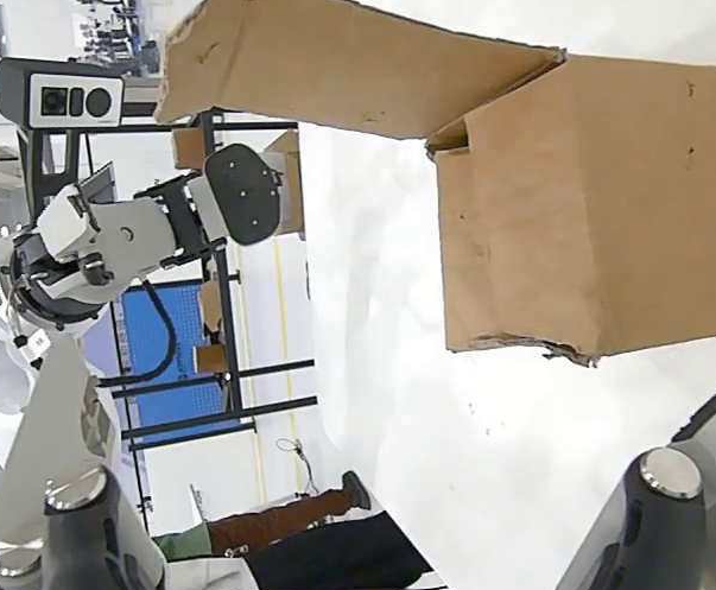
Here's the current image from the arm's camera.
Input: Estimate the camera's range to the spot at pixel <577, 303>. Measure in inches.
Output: The spot at pixel <577, 303> sits about 6.0 inches away.
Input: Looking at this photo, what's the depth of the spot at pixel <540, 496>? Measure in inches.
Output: Approximately 12.3 inches.
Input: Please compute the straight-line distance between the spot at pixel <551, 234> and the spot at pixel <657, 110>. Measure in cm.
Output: They're about 4.7 centimetres apart.
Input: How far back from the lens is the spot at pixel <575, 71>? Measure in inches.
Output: Estimated at 5.9 inches.
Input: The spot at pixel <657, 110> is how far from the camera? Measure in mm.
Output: I'd estimate 156 millimetres.
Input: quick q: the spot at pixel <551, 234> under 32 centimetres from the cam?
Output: yes
